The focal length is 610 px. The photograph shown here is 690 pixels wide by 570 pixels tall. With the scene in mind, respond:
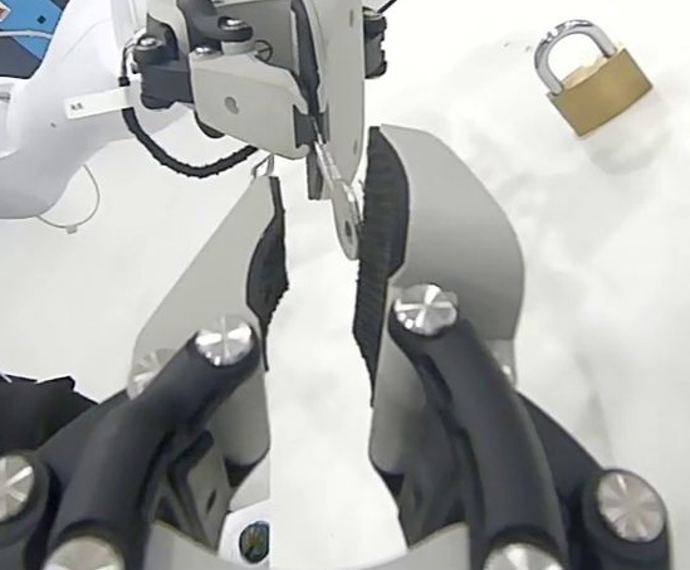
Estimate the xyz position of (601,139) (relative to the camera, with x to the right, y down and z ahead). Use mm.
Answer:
(136, -76, 317)

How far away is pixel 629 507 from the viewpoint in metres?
0.083

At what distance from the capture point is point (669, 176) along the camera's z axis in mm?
281

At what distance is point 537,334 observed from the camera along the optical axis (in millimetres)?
290

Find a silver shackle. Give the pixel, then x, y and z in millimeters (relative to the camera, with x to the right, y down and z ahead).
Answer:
(543, 61), at (109, -119, 316)

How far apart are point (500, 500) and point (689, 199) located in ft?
0.792

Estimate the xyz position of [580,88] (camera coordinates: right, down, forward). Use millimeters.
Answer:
(123, -100, 306)

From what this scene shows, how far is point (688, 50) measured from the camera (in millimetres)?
304

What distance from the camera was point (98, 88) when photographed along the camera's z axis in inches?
14.64

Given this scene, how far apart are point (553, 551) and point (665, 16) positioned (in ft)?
1.141

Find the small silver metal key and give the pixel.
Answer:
[339, 203]

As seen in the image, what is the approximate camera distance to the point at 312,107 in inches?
7.67

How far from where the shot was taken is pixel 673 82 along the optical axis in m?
0.302

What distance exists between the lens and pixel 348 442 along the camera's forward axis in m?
0.339
